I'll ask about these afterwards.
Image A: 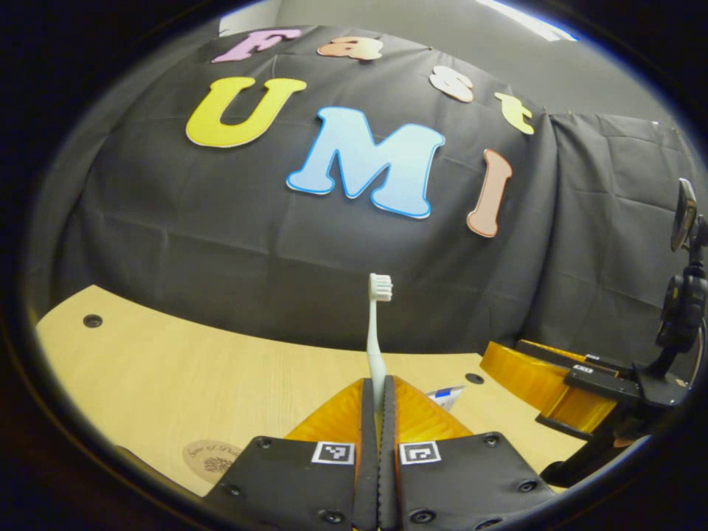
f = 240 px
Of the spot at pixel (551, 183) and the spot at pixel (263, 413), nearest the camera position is the spot at pixel (263, 413).
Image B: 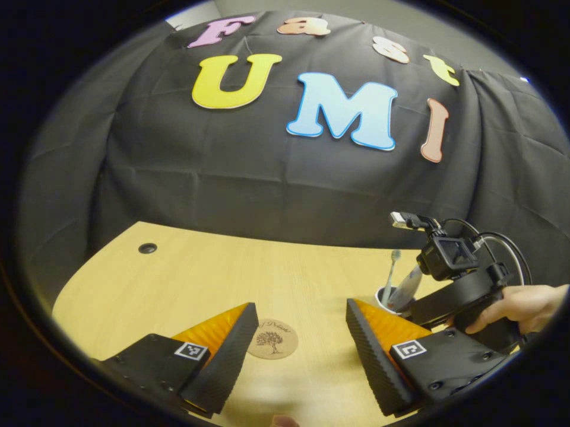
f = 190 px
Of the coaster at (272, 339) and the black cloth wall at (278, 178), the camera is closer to the coaster.
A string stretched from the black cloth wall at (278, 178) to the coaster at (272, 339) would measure 55.9 centimeters.
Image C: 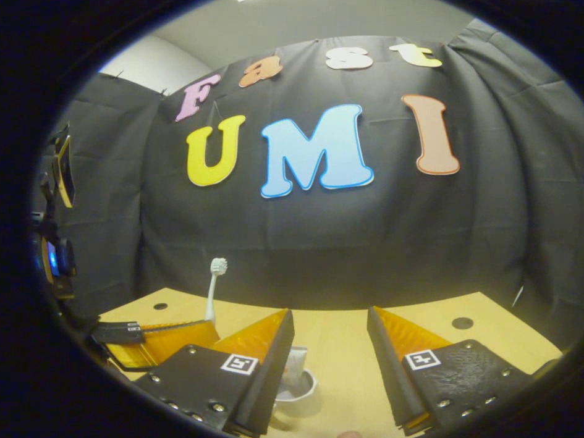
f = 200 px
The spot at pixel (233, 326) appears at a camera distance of 42.1 centimeters.
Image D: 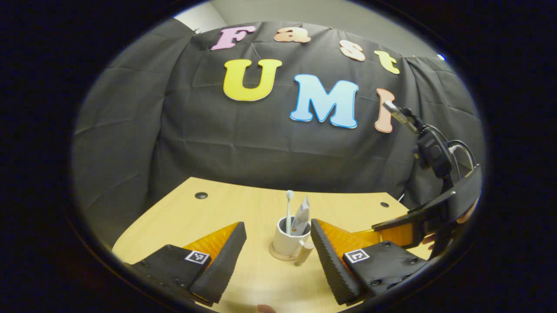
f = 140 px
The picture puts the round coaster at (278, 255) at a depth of 30.1 centimeters.
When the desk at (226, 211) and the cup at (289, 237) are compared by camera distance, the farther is the desk.
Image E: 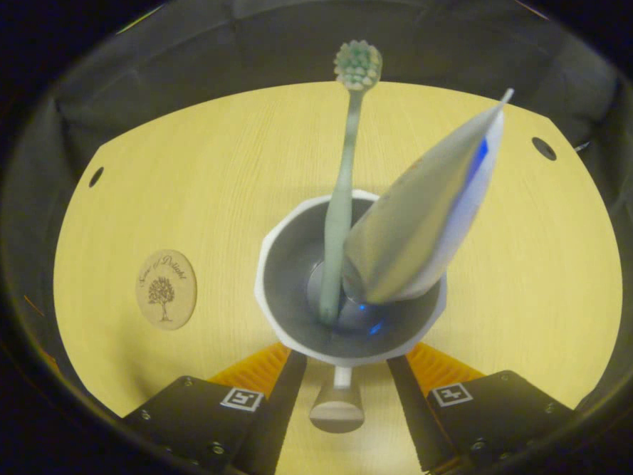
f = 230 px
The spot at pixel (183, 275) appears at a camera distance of 19.7 centimeters.
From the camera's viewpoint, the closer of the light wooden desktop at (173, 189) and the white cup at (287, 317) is the white cup.
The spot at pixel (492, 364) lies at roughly 13.1 centimeters from the camera.
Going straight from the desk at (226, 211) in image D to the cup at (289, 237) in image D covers 30.8 centimeters.
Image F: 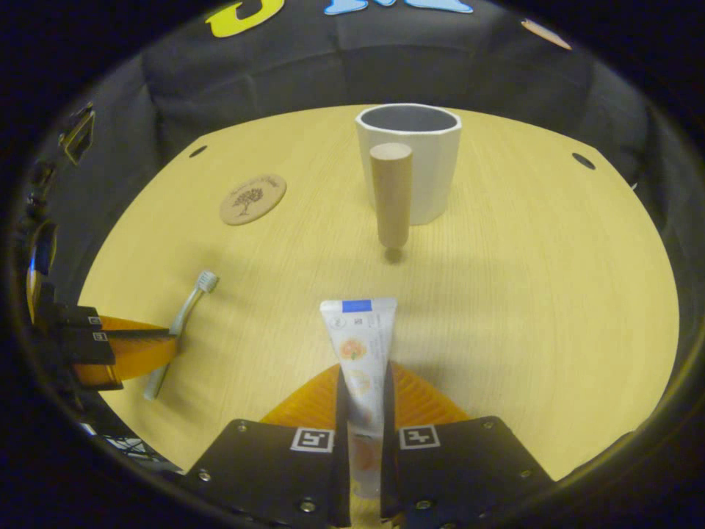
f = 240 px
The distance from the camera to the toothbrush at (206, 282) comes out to 19.8 centimeters.
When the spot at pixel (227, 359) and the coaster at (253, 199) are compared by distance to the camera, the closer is the spot at pixel (227, 359).
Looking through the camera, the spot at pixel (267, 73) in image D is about 70.5 centimeters away.
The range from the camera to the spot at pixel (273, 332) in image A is 62.0 centimeters.
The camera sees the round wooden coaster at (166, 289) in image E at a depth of 19.3 centimeters.
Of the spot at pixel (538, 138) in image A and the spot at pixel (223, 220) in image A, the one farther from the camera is the spot at pixel (538, 138) in image A.
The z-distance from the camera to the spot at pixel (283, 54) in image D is 66.1 centimeters.
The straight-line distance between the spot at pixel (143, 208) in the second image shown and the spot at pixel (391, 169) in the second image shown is 106.4 centimeters.
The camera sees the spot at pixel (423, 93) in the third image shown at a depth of 43.6 centimeters.
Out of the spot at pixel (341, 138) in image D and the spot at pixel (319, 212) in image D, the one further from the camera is the spot at pixel (341, 138) in image D.
